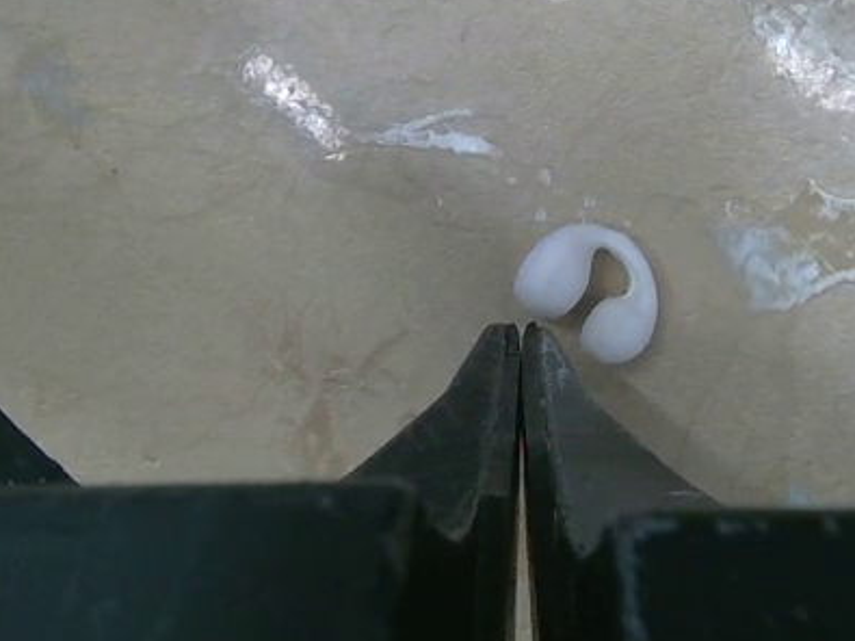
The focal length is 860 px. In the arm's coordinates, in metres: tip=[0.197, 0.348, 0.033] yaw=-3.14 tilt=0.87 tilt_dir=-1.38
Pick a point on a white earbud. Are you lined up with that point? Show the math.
White earbud: pixel (553, 273)
Spot straight below the gripper: (547, 329)
Gap right in the image ≈ 0.002 m
Gap up in the image ≈ 0.012 m
Image right, in the arm's axes = (cos(yaw), sin(yaw)) = (cos(-3.14), sin(-3.14)) = (-1.000, -0.002)
Image up, in the arm's axes = (-sin(yaw), cos(yaw)) = (0.002, -1.000)
Move = gap right × image right + gap up × image up = 0.002 × (-1.000, -0.002) + 0.012 × (0.002, -1.000) = (-0.002, -0.012) m
Target = tip + move = (0.197, 0.348) + (-0.002, -0.012) = (0.195, 0.336) m
Length of the move = √((-0.002)² + (-0.012)²) = 0.012 m
Lined up (within 0.02 m)? 0.012 < 0.02, so yes
